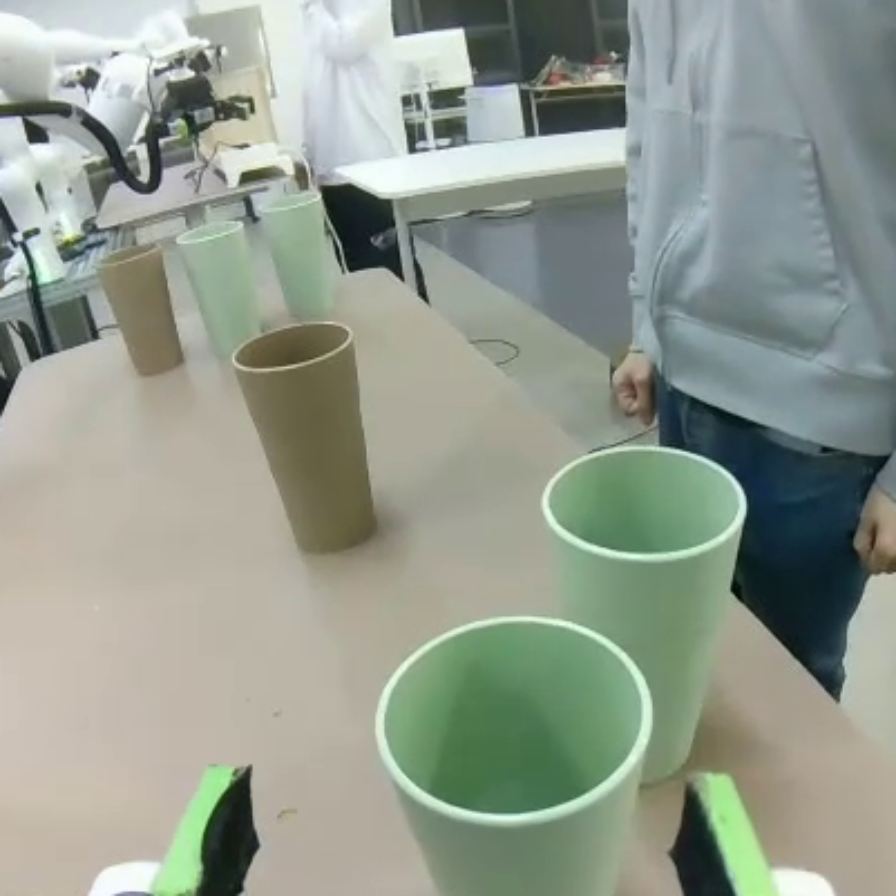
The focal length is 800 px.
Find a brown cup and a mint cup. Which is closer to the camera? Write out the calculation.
Brown cup: pixel (296, 369), depth: about 51.6 cm
Mint cup: pixel (515, 720), depth: about 30.0 cm
Depths: 30.0 < 51.6
Closer to the camera: mint cup
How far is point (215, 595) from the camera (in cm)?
58.8
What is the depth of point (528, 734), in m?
0.302
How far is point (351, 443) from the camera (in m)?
0.569
